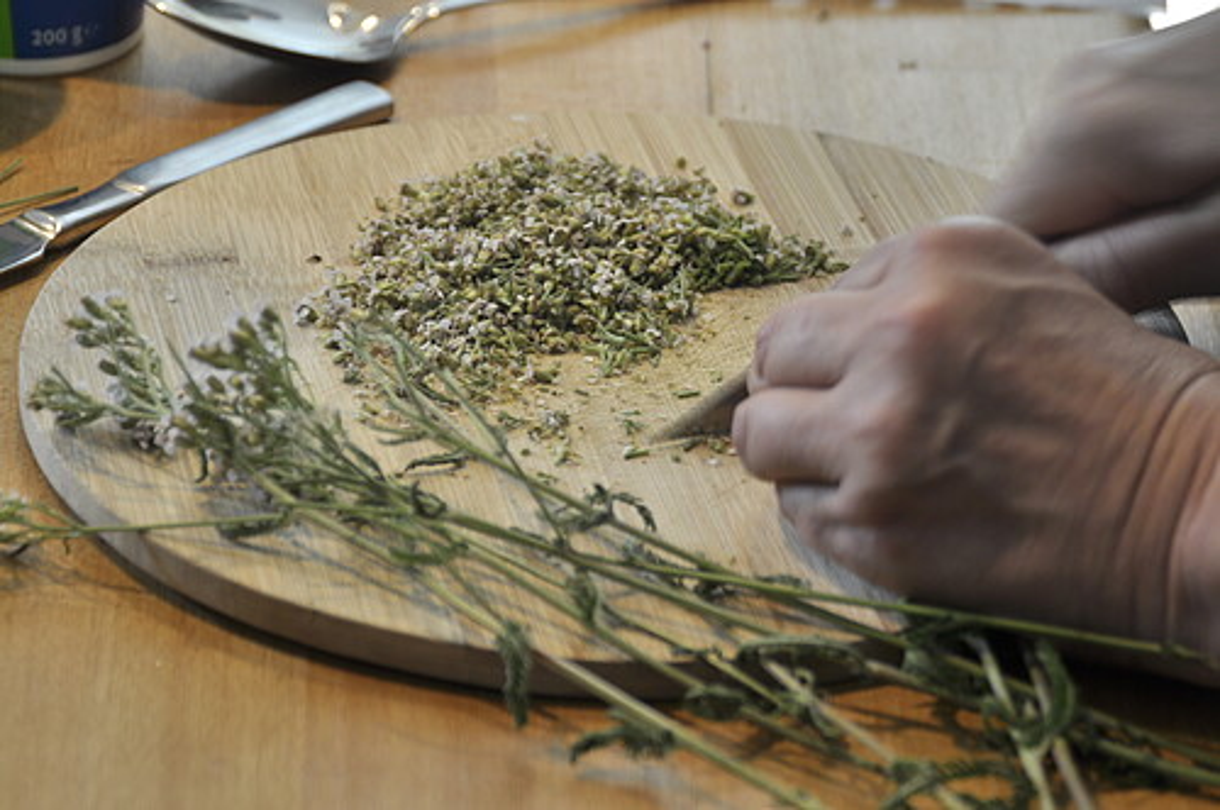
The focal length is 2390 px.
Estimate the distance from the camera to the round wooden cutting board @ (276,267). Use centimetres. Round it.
57 cm.
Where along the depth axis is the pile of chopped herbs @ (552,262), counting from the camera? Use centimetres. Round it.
57 cm.
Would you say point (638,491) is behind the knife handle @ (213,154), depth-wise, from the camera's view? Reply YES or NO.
NO.
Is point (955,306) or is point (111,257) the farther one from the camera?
Point (111,257).
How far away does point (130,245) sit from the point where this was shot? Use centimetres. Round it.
57 cm.
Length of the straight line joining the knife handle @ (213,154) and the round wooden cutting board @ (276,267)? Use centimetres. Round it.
6 cm.
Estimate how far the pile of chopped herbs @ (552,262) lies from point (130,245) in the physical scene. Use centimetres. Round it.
10 cm.
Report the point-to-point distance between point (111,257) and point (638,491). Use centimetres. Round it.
15 cm.
